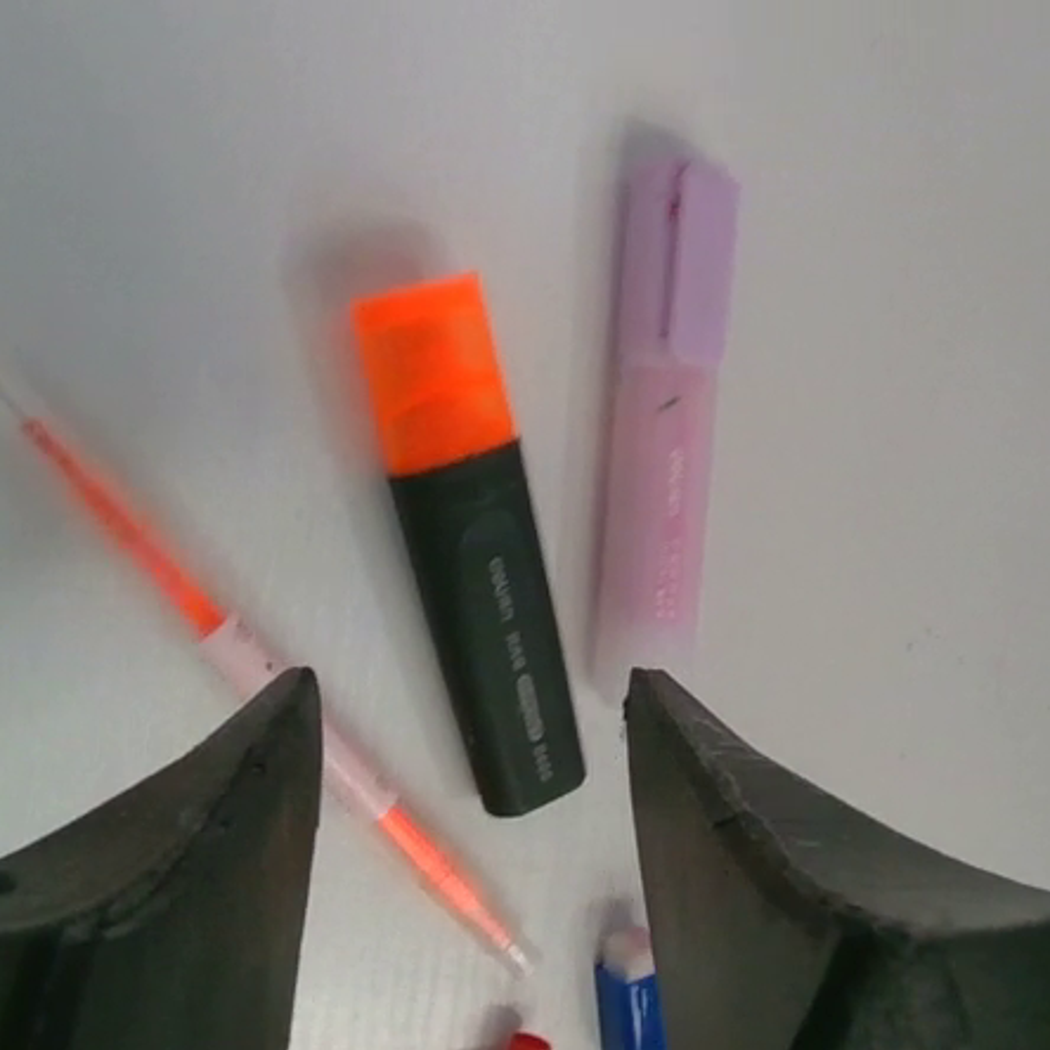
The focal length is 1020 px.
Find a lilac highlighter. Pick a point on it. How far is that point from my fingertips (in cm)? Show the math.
Where the fingertips would meet: at (477, 693), depth ≈ 14.9 cm
Lilac highlighter: at (679, 199), depth ≈ 21.1 cm
Ahead = object depth - fingertip depth = 21.1 - 14.9 = 6.2 cm
Right of the fingertips ≈ 4.1 cm
Down from the fingertips ≈ -9.5 cm
Distance = √(ahead² + right² + down²) = √(6.2² + 4.1² + (-9.5)²) = 12.1 cm
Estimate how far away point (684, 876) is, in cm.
10.3
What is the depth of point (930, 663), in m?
0.28
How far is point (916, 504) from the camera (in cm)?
27.3
